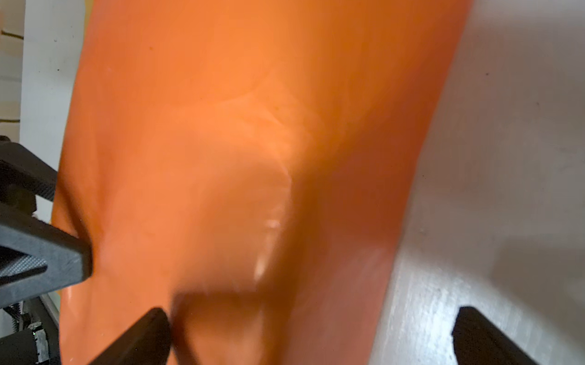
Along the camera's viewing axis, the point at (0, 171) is 17.1 cm out.
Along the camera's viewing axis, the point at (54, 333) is 42.4 cm out.
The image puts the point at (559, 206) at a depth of 9.4 cm.
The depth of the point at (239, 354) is 8.6 cm.
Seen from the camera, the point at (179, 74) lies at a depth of 8.3 cm.
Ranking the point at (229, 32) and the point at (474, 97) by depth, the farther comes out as the point at (474, 97).
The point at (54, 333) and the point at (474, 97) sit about 52.2 cm from each other.
